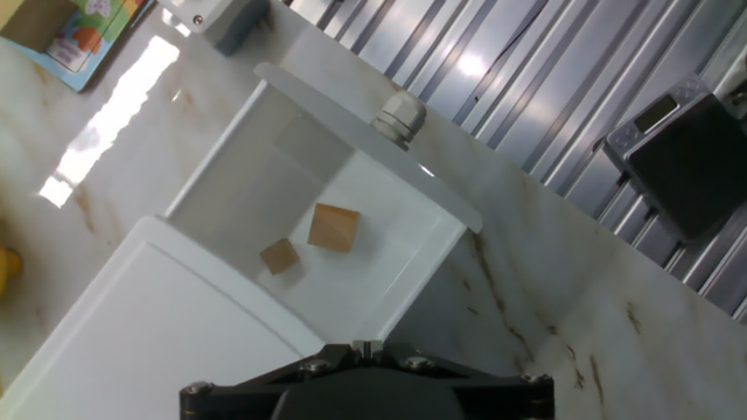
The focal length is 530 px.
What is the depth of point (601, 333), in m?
0.498
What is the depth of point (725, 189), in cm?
48.5
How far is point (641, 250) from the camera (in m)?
0.500
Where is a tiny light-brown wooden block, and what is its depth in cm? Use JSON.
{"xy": [335, 221], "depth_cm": 36.7}
